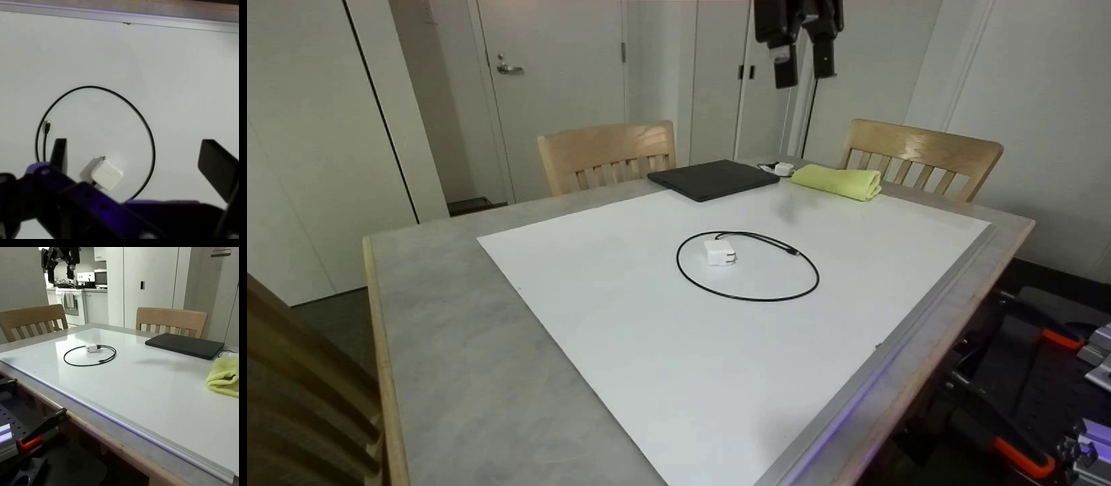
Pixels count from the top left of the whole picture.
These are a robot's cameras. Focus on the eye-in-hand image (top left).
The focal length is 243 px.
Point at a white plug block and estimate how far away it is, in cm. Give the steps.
Position in the image: (107, 174)
Opposite edges: (96, 165), (117, 184)
Size in pixels = sqrt((117 - 96)^2 + (184 - 165)^2) = 28 px
Physical size: about 4.8 cm
Depth = focal length * physical size / size in pixels = 243 * 4.8 / 28 = 41.7 cm
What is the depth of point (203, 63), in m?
0.416
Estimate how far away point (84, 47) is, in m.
0.428
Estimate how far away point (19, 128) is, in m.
0.457
